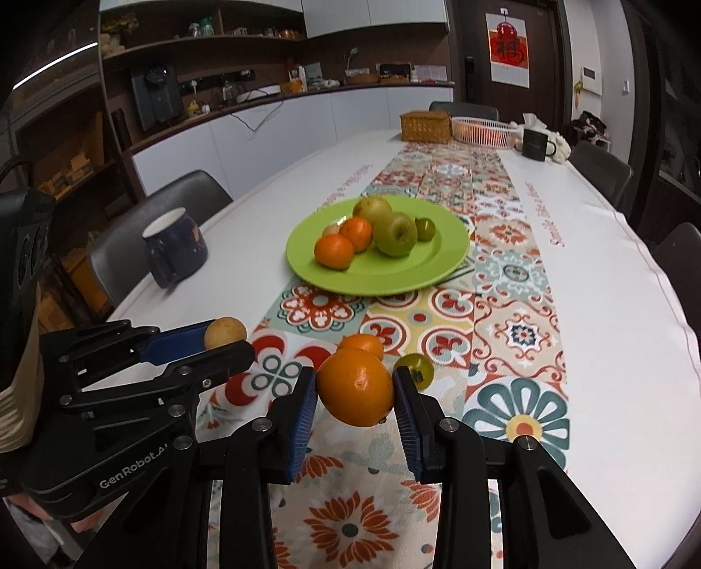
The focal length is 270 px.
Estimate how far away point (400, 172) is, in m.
0.534
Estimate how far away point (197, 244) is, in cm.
33.7
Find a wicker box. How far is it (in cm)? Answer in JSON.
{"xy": [419, 125], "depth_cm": 72.6}
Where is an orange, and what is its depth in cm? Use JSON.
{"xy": [354, 384], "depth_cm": 10.5}
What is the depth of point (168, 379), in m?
0.089
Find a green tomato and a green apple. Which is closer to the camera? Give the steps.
Green tomato: at (419, 364), depth ≈ 17.9 cm
Green apple: at (395, 233), depth ≈ 27.6 cm
Depths: 17.9 < 27.6
Closer: green tomato
